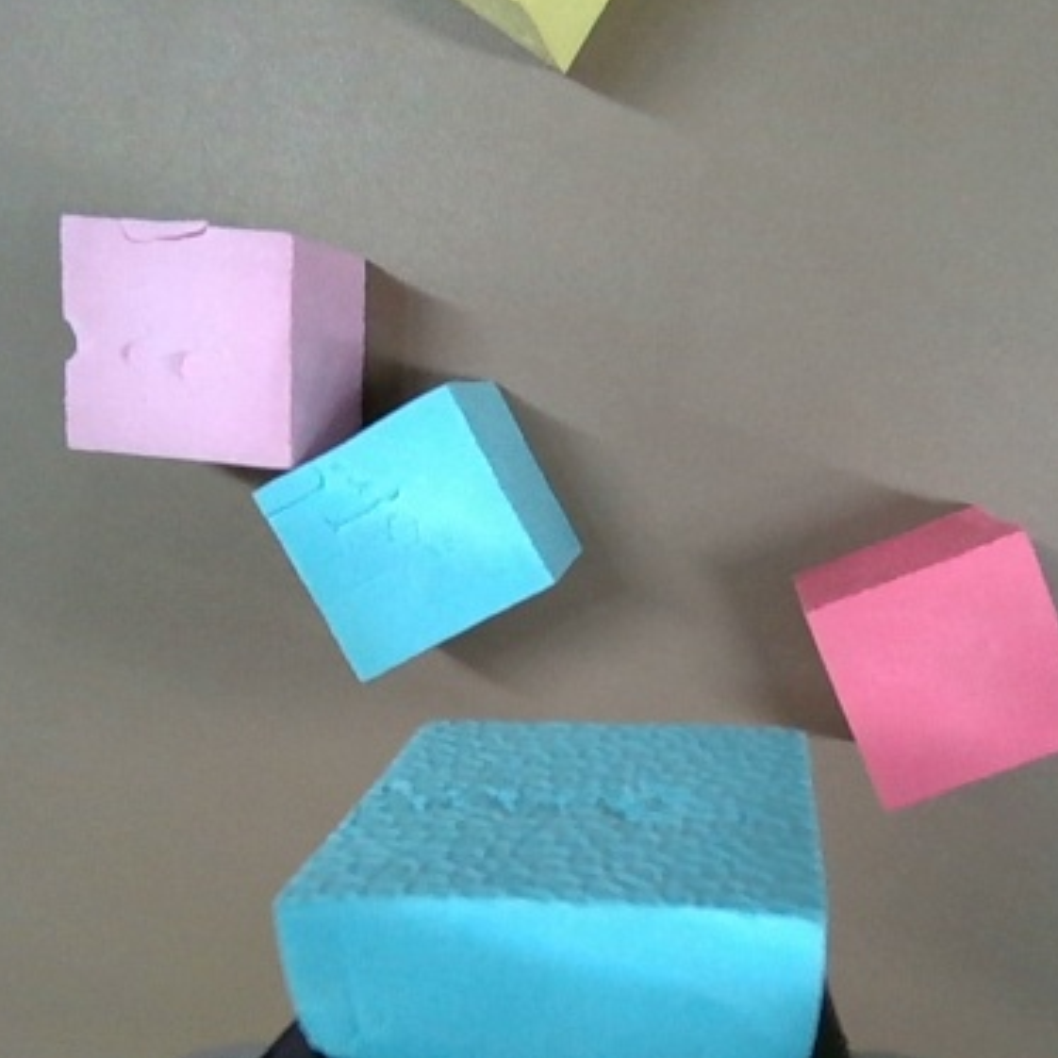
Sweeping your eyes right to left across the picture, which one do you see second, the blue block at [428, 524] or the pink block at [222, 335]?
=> The pink block
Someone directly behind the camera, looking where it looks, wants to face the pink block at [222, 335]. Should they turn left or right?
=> Left
